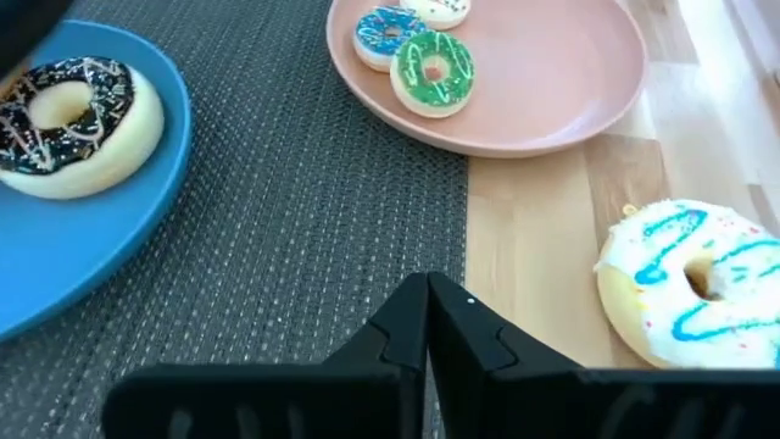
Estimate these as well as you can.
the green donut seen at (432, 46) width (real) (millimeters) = 45
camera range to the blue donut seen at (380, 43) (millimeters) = 229
